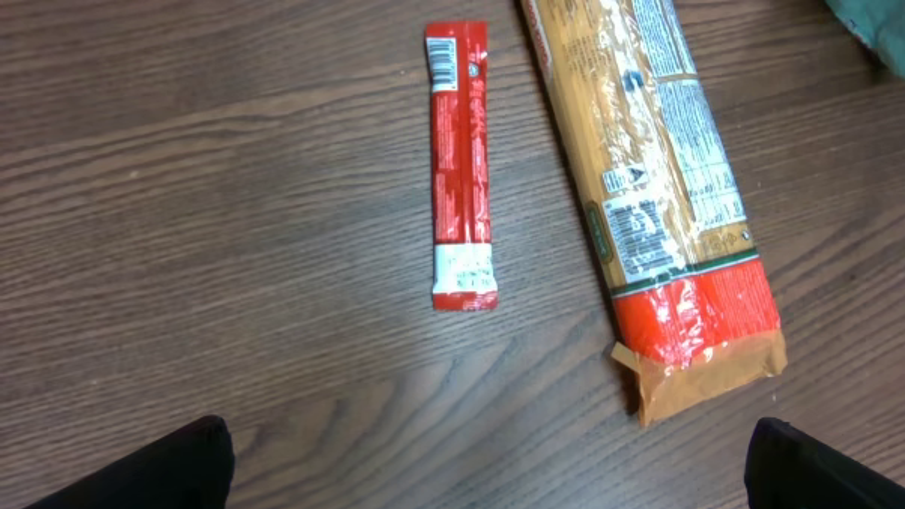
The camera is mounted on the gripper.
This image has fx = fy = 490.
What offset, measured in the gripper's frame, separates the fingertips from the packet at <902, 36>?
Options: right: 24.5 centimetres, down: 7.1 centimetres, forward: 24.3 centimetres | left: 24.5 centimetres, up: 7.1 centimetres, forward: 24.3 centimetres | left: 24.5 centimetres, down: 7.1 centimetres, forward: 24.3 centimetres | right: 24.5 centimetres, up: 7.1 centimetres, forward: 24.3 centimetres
right: 24.5 centimetres, up: 7.1 centimetres, forward: 24.3 centimetres
